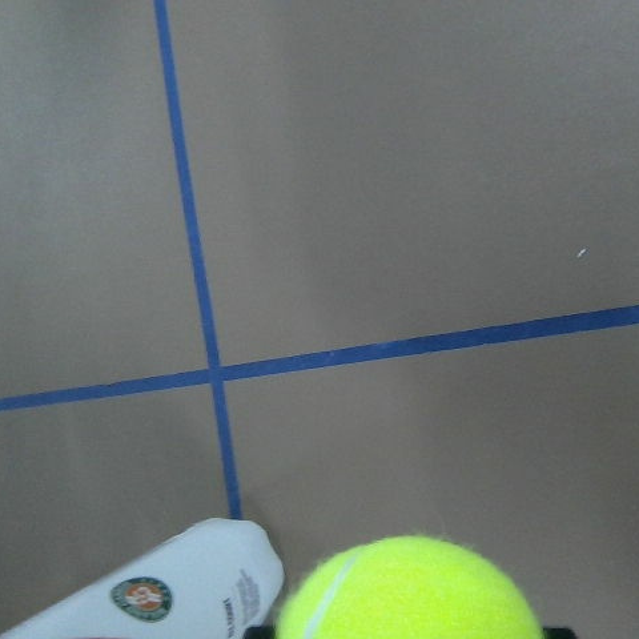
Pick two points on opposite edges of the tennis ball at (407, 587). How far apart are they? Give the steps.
Physical size ≈ 5.0 cm
Opposite edges: (300, 587), (515, 587)
Apparent size = 515 − 300 = 215 px
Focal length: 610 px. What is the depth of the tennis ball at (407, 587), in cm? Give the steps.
Depth = focal length × physical size ÷ apparent size = 610 × 5.0 ÷ 215 = 14.2 cm
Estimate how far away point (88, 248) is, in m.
0.452
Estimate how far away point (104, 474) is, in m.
0.446
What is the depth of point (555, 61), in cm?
33.8
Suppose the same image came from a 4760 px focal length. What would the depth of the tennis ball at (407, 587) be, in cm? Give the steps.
Depth = focal length × physical size ÷ apparent size = 4760 × 5.0 ÷ 215 = 110.7 cm
